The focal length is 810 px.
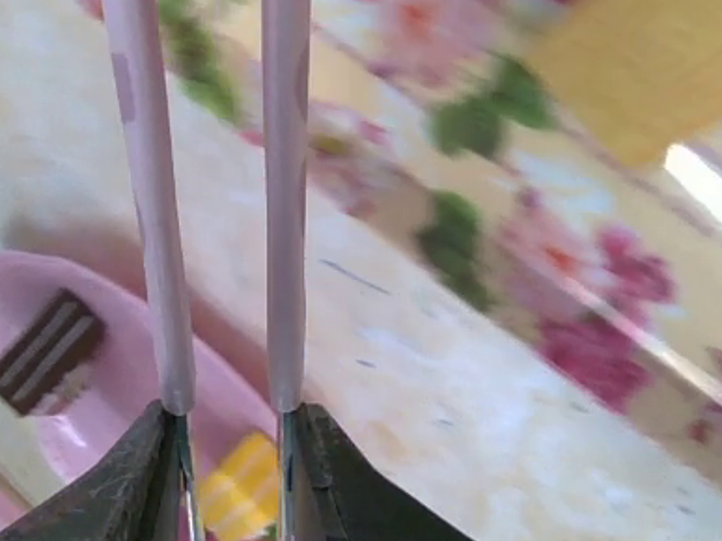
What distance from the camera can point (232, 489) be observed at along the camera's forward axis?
0.341 metres

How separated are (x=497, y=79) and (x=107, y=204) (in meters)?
0.192

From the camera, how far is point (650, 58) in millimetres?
162

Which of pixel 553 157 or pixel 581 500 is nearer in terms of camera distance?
pixel 553 157

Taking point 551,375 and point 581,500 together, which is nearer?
point 551,375

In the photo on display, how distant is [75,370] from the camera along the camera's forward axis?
39.2cm

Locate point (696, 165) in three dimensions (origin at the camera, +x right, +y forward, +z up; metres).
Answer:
(0.069, 0.178, 0.022)

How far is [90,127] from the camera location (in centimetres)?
30.3

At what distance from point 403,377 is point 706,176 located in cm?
13.2

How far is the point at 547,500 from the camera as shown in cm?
27.8

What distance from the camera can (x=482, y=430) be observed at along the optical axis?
10.84 inches

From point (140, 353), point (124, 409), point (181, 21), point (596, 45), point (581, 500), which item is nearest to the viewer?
point (596, 45)

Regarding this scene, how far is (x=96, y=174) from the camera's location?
0.319 m

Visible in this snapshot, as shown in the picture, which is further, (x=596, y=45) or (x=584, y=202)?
(x=584, y=202)

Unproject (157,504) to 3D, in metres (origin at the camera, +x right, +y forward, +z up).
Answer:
(-0.027, 0.102, -0.031)

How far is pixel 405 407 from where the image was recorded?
29.2 cm

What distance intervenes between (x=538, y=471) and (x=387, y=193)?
0.111 meters

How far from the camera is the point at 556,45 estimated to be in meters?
0.170

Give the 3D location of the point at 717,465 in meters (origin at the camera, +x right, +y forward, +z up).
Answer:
(0.088, 0.210, -0.049)

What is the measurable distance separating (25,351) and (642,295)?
0.983ft

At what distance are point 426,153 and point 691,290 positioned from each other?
2.84 inches

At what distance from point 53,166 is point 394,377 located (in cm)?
17.2

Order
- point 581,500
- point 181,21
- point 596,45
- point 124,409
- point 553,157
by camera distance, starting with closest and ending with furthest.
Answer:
1. point 596,45
2. point 553,157
3. point 181,21
4. point 581,500
5. point 124,409
